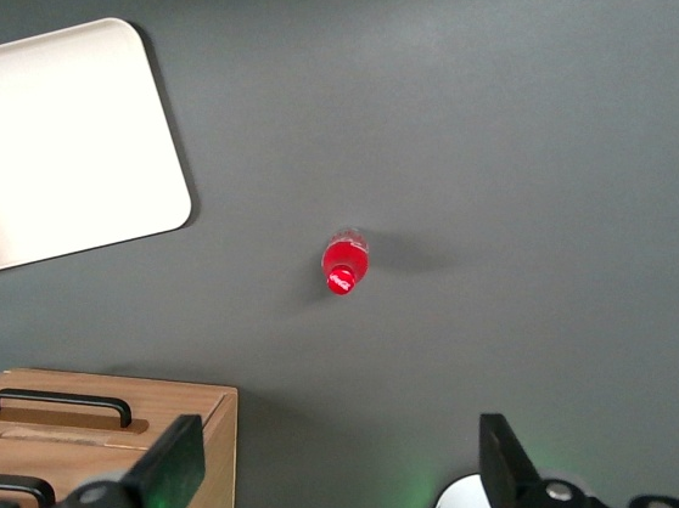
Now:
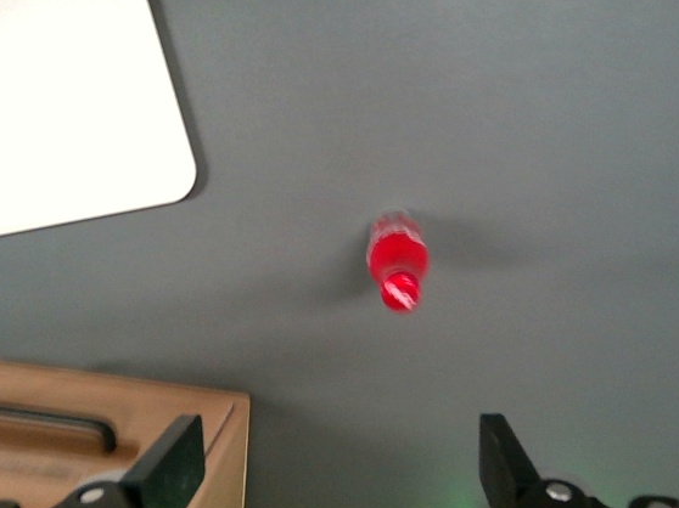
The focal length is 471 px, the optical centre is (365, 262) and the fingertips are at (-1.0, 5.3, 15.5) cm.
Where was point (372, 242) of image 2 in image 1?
[325, 250]
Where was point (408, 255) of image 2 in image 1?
[349, 256]
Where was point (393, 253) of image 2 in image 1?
[338, 255]
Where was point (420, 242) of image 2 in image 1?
[361, 248]
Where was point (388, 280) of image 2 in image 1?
[333, 273]
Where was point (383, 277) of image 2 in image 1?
[329, 274]
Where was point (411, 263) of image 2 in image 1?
[351, 261]
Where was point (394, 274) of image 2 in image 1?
[337, 269]
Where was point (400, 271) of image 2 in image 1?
[342, 267]
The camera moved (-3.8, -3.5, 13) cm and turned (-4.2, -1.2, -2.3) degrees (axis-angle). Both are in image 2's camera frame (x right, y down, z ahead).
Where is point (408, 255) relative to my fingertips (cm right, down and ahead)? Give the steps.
In image 1: (349, 256)
Lens distortion: small
Corrected for the turn = (349, 256) rotated by (4.2, 1.2, 2.3) degrees = (360, 221)
Disparity in x = 360 − 408 = -48 px
Pixels from centre = 360 − 365 = -5 px
Depth = (focal length × move right − pixels from centre × move ahead) ÷ disparity = (471 × (-3.8) − (-5) × 13) ÷ (-48) = (-1789.8 − (-65)) ÷ (-48) = -1724.8 ÷ (-48) = 35.9 cm
Right of the camera = (x − centre x) × depth ÷ focal length = (408 − 365) × 35.9 ÷ 471 = 3.3 cm
Down from the camera = (y − centre y) × depth ÷ focal length = (255 − 262) × 35.9 ÷ 471 = -0.5 cm
Offset = (right, down, depth) − fingertips = (3.3, -0.5, 35.9) − (-1.0, 5.3, 15.5) = (4.3, -5.8, 20.4) cm
Would closing now pinch that exact spot? no
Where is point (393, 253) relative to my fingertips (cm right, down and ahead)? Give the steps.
In image 1: (338, 255)
Lens distortion: small
Corrected for the turn = (338, 255) rotated by (4.2, 1.2, 2.3) degrees = (349, 220)
Disparity in x = 349 − 393 = -44 px
Pixels from centre = 349 − 365 = -16 px
Depth = (focal length × move right − pixels from centre × move ahead) ÷ disparity = (471 × (-3.8) − (-16) × 13) ÷ (-44) = (-1789.8 − (-208)) ÷ (-44) = -1581.8 ÷ (-44) = 35.9 cm
Right of the camera = (x − centre x) × depth ÷ focal length = (393 − 365) × 35.9 ÷ 471 = 2.1 cm
Down from the camera = (y − centre y) × depth ÷ focal length = (253 − 262) × 35.9 ÷ 471 = -0.7 cm
Offset = (right, down, depth) − fingertips = (2.1, -0.7, 35.9) − (-1.0, 5.3, 15.5) = (3.1, -6.0, 20.4) cm
Would closing now pinch that exact spot? no
